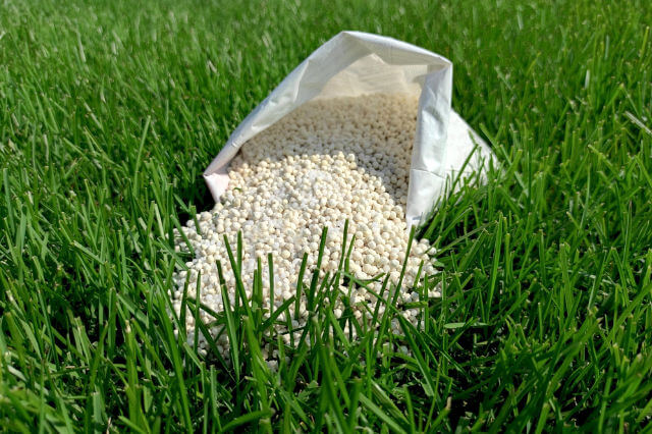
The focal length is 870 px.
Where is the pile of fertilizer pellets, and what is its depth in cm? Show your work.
Position in the image: (310, 201)
Opposite edges: (187, 319), (416, 113)
Span in the image = sqrt((416 - 187)**2 + (319 - 113)**2) = 308 px
True span ~ 14.4 cm
Depth = focal length * true span / span in the image = 870 * 14.4 / 308 = 40.7 cm
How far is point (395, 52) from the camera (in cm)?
41.0
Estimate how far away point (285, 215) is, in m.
0.395
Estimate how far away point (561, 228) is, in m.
0.387
